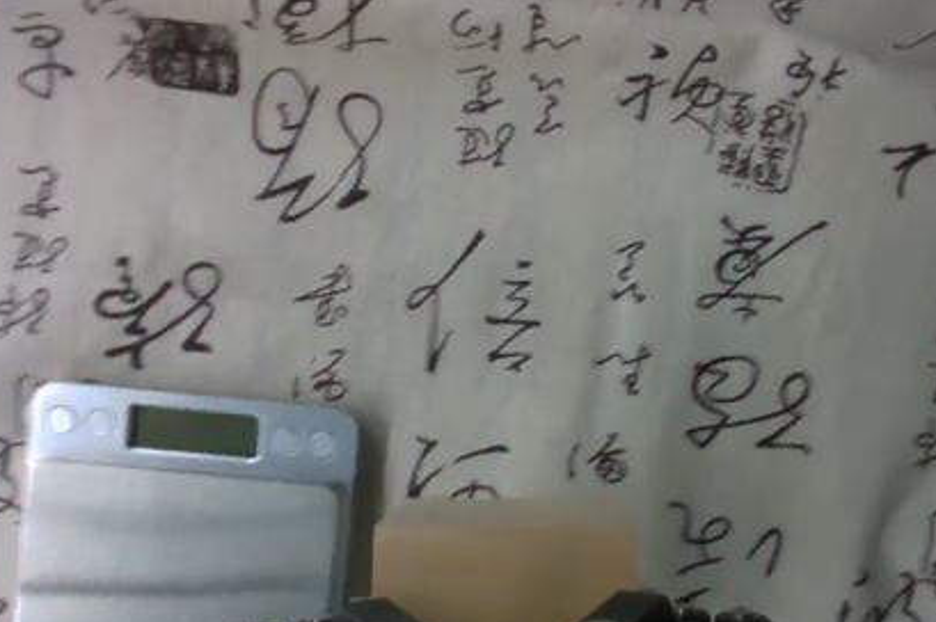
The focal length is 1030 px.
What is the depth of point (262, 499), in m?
0.334
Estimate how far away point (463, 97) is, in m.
0.341
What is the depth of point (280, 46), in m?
0.331
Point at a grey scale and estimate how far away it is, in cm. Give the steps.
Pixel: (177, 538)
Opposite edges: (16, 561), (345, 582)
Size in pixels = sqrt((345 - 16)^2 + (582 - 561)^2) = 330 px
Physical size ≈ 10.5 cm
Depth = focal length * physical size / size in pixels = 1030 * 10.5 / 330 = 32.8 cm
